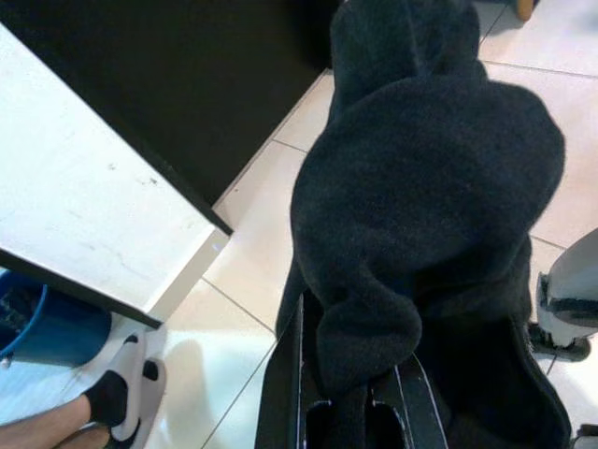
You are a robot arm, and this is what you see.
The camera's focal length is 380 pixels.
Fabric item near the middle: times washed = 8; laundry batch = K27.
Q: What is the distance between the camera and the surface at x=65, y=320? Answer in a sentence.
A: The distance from the camera to the surface at x=65, y=320 is 1008mm.
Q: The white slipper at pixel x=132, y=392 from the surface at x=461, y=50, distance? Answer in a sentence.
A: A string stretched from the white slipper at pixel x=132, y=392 to the surface at x=461, y=50 would measure 1071mm.
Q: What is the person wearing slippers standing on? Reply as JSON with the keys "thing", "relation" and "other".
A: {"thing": "person wearing slippers", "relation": "on", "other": "tiled floor"}
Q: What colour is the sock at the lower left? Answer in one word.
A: Black
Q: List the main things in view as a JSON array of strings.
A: ["dark cloth", "gripper", "tiled floor", "blue bin", "feet in slippers", "white panel", "dark panel", "grey object with a wheel"]
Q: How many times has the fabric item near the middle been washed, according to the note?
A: 8 times
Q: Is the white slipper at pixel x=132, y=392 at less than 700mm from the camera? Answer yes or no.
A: no
